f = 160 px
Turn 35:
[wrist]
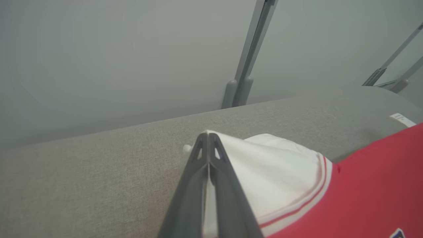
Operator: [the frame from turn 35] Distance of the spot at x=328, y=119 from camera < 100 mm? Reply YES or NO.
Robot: NO
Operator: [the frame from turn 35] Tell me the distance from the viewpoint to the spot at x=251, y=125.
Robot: ~275 mm
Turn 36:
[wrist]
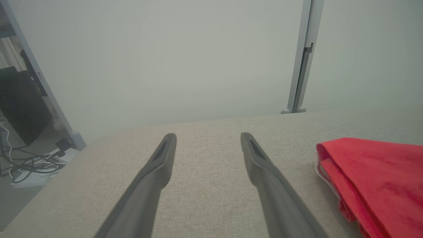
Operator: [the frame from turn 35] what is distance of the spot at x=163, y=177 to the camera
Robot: ~185 mm
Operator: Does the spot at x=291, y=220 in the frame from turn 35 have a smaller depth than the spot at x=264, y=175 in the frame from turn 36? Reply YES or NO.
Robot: NO
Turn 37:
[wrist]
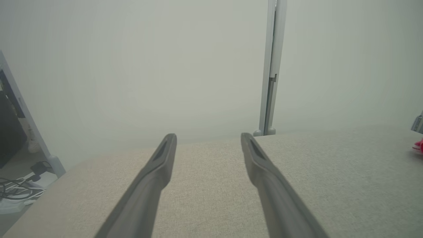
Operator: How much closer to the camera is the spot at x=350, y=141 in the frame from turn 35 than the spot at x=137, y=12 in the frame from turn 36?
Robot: 237 mm
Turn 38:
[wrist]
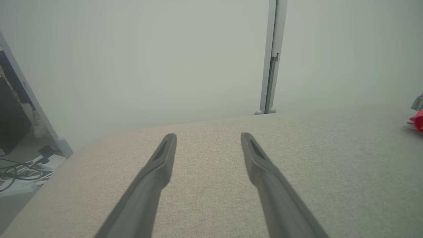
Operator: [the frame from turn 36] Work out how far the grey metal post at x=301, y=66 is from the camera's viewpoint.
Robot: ~656 mm
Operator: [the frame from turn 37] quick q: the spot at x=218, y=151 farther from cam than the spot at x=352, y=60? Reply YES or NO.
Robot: NO
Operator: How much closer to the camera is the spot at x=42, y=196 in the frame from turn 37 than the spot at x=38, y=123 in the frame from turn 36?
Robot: 700 mm
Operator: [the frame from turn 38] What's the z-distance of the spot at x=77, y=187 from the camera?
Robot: ~301 mm
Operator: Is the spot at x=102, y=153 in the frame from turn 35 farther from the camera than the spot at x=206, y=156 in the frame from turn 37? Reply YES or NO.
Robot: NO
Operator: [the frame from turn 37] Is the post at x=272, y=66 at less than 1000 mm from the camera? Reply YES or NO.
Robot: YES
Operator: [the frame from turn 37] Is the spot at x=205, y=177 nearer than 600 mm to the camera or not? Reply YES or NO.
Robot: YES
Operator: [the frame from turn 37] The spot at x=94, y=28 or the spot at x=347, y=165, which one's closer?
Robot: the spot at x=347, y=165
